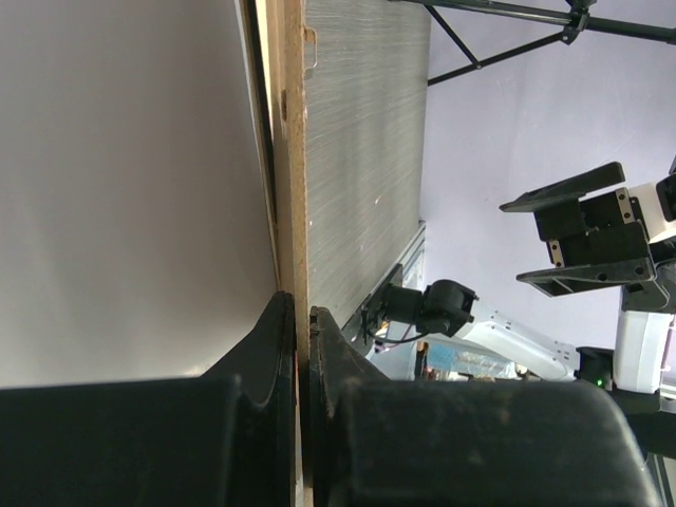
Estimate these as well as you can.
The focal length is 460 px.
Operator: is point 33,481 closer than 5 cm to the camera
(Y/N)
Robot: Y.
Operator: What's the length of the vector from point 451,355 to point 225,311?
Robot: Roughly 91.7 cm.
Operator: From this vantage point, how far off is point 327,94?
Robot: Roughly 50.7 cm.
